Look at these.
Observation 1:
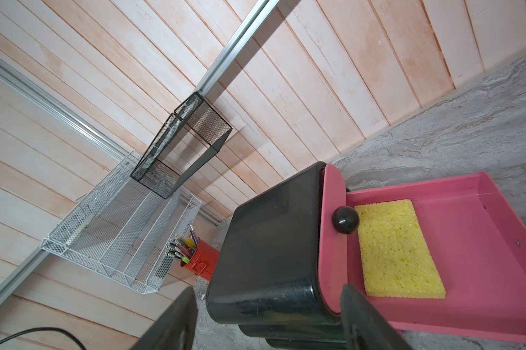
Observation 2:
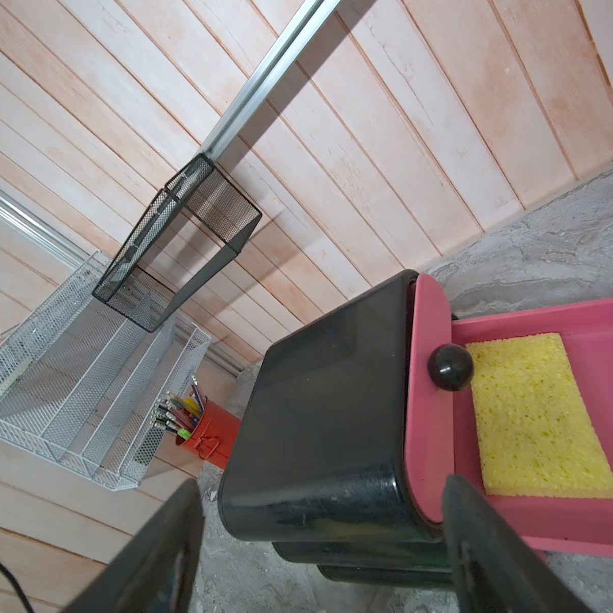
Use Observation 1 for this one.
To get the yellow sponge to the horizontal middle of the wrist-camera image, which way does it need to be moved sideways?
left
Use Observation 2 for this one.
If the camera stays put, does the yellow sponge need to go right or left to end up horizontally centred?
left
